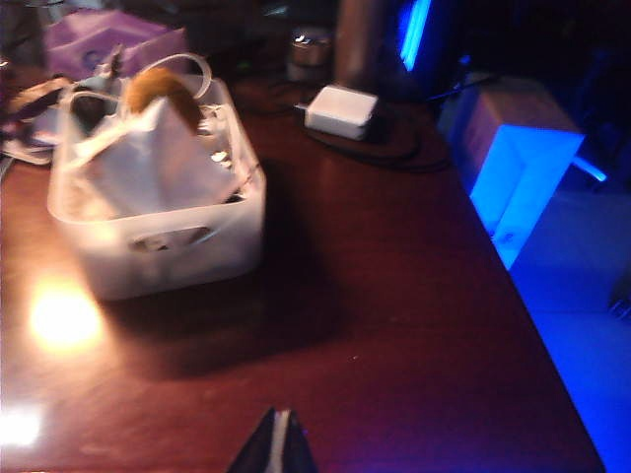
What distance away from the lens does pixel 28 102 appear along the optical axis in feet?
1.721

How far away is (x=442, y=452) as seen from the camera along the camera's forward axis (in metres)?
0.299

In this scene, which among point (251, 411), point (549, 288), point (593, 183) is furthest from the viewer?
point (593, 183)

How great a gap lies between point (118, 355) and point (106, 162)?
140 millimetres

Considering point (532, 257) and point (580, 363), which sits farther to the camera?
point (532, 257)

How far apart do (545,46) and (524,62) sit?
10.13 inches

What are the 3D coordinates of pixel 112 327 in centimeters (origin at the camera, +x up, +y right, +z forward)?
(-6.9, -16.1, 34.4)

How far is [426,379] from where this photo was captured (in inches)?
13.27

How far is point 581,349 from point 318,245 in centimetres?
126.1

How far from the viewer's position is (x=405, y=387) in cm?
33.1

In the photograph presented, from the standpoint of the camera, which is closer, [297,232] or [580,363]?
[297,232]

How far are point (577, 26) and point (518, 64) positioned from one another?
0.551 meters

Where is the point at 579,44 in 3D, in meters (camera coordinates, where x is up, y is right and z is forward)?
(0.780, 1.031, 1.813)

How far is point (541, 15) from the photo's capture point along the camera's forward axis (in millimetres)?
2009

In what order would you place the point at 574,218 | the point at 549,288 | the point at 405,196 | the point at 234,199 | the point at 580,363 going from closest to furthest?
the point at 234,199 → the point at 405,196 → the point at 580,363 → the point at 549,288 → the point at 574,218

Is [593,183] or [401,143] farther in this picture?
[593,183]

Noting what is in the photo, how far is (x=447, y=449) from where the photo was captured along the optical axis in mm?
301

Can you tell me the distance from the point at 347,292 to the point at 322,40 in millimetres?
413

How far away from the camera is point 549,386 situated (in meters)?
0.344

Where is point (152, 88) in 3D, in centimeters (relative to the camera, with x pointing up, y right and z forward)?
(13.4, -15.4, 40.4)

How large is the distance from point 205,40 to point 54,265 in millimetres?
440

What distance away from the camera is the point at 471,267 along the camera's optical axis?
43.0 centimetres

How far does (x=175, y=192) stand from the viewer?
0.340 metres
